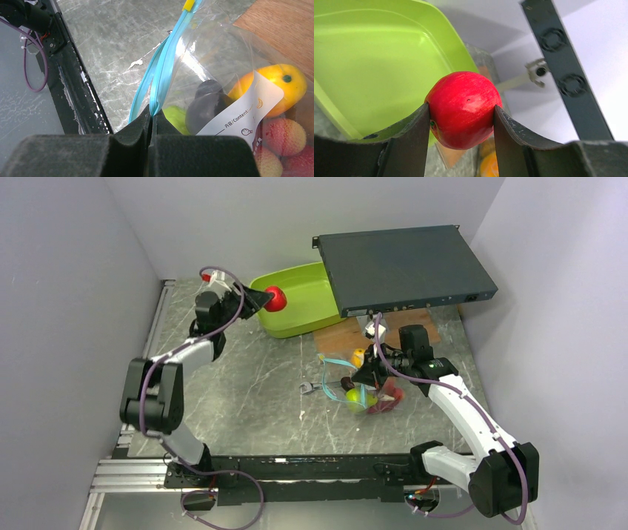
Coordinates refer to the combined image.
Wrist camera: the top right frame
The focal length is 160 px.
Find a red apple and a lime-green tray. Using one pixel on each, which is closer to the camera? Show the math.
Red apple: at (464, 107), depth ≈ 12.8 cm
Lime-green tray: at (373, 62), depth ≈ 31.1 cm
Depths: 12.8 < 31.1
Answer: red apple
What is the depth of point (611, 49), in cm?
62.5
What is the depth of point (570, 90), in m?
0.26
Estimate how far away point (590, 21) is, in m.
0.66
